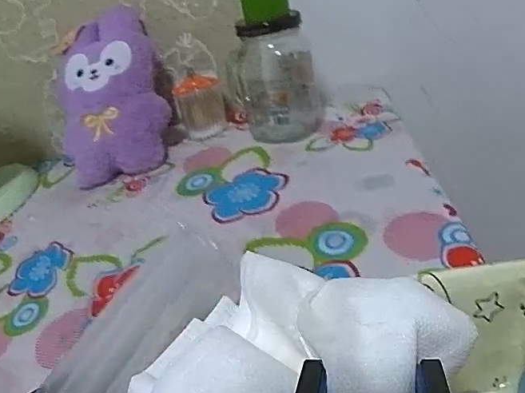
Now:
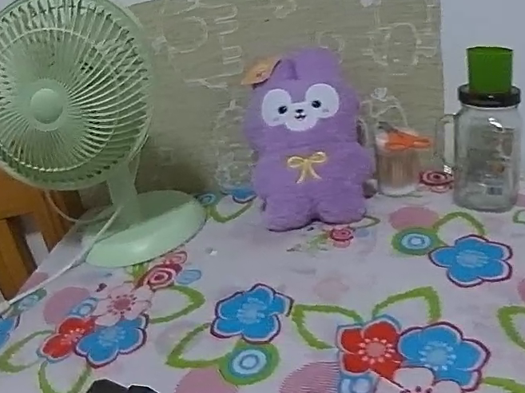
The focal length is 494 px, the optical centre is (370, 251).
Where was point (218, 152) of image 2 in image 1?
[50, 121]
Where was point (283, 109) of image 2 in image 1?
[80, 72]
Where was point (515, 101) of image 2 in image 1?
[293, 23]
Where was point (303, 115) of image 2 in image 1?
[97, 75]
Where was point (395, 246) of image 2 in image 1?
[178, 189]
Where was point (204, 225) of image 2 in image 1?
[34, 193]
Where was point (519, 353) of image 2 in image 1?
hidden
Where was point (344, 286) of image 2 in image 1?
[119, 234]
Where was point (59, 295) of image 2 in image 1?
out of view
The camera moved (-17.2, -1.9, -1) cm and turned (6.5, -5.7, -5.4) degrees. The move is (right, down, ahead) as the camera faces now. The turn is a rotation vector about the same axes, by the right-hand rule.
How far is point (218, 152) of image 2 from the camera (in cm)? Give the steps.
In image 1: (50, 121)
Lens distortion: too large to triangulate
Depth ≈ 65.5 cm
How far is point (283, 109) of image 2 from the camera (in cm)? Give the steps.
In image 1: (80, 72)
Lens distortion: too large to triangulate
Depth ≈ 54.3 cm
